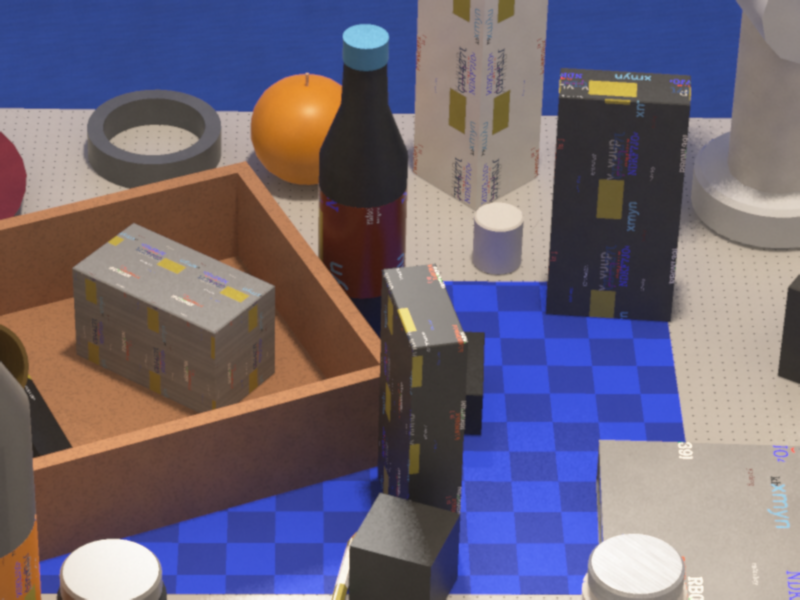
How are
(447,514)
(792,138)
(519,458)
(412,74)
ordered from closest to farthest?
(447,514), (519,458), (792,138), (412,74)

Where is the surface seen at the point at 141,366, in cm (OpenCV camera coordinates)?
(-17.3, 4.5, 214.9)

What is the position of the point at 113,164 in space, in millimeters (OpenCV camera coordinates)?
(-210, -99, 2345)

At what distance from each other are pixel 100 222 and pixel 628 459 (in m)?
0.415

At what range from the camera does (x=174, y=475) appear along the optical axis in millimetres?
2028

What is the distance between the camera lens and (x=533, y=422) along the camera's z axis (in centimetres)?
214.3

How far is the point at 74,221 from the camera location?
2201 millimetres

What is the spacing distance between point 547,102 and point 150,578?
804 mm

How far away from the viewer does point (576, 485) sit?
6.861ft

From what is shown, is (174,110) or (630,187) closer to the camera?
(630,187)

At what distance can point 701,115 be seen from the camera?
2559 millimetres

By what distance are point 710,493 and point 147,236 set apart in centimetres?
42.6

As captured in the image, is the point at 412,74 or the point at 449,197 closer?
the point at 449,197

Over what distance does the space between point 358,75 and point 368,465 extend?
0.837 feet

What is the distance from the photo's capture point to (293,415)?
80.46 inches

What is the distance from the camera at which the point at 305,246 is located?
2.170m

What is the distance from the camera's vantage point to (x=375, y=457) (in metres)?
2.097
